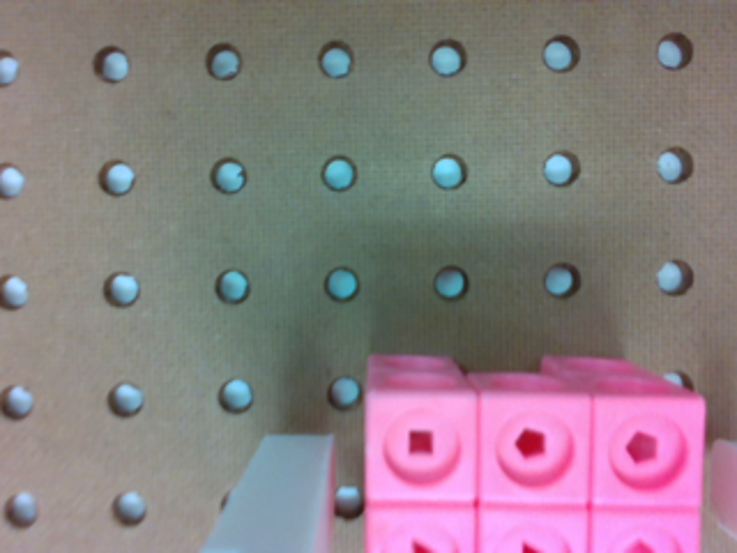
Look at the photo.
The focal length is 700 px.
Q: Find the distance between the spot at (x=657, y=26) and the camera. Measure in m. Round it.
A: 0.16 metres
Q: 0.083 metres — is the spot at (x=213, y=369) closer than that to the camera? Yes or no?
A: No
